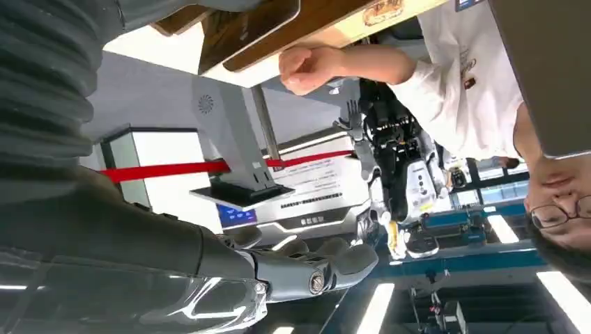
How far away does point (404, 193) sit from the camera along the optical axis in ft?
6.310

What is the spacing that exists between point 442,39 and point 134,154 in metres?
3.137

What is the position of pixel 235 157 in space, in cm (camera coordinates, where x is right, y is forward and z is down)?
(-27.7, 141.1, -5.4)

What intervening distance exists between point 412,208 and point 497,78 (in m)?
1.368

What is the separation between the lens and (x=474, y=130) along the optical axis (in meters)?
0.729

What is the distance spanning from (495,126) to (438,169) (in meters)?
1.573

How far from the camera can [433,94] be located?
0.714 meters

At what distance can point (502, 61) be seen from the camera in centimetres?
66.7

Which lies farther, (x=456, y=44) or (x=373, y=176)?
(x=373, y=176)

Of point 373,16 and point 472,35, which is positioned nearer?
point 373,16

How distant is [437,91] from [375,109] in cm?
131.5

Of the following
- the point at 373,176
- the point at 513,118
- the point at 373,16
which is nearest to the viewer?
the point at 373,16

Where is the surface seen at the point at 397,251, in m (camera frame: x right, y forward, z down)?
(0.714, 2.108, 0.578)

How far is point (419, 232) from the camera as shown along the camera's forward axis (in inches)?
82.91

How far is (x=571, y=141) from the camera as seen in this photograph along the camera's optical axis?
187mm

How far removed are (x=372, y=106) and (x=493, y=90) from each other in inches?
52.25

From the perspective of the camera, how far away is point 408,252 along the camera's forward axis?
6.873 feet

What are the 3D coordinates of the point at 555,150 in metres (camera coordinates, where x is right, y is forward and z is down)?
(0.165, 0.190, -0.012)

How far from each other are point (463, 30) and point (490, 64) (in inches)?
4.35

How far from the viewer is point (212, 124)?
4.714ft

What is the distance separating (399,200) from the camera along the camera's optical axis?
1938 millimetres

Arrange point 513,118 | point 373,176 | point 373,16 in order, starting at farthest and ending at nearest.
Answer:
1. point 373,176
2. point 513,118
3. point 373,16
